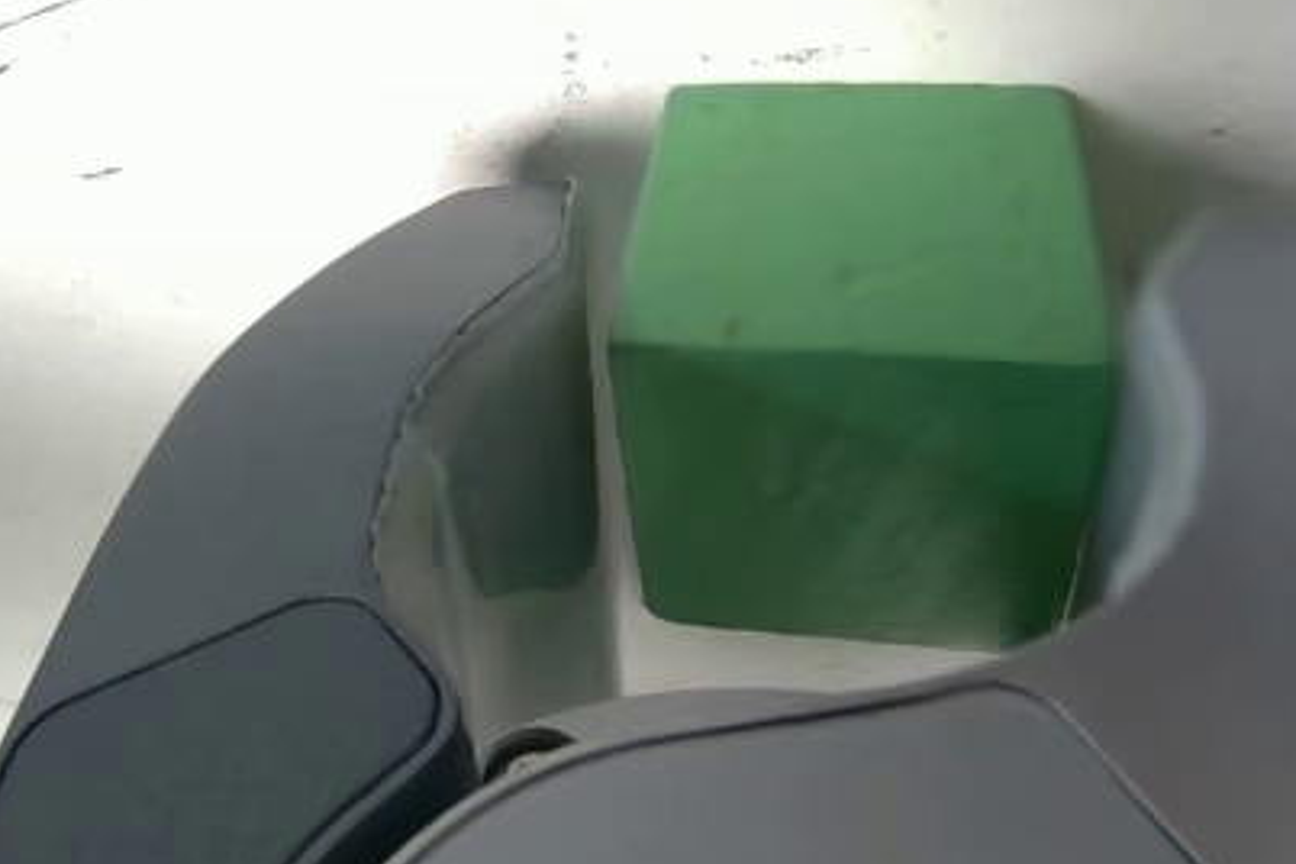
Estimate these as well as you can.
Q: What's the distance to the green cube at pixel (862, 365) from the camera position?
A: 97 millimetres or so.
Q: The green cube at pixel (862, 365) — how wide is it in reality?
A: roughly 38 millimetres
